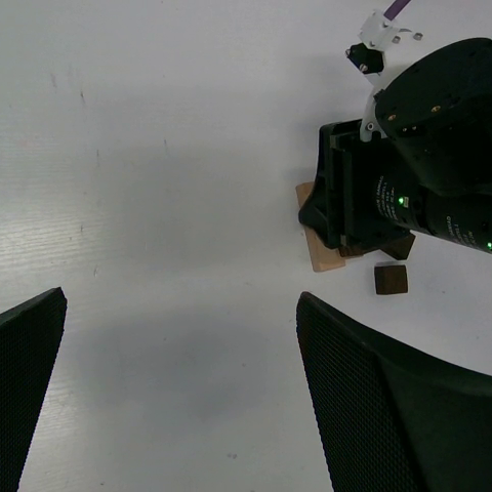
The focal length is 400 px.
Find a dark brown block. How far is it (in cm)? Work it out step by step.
Location: (391, 277)
Edge pixels: (375, 280), (407, 280)
Apparent size = 407 - 375 = 32 px
Real size ~ 3.3 cm
Distance from the camera = focal length * real size / apparent size = 400 * 3.3 / 32 = 41.2 cm
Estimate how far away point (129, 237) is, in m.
0.368
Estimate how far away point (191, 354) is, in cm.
37.2
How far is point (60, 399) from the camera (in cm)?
34.2
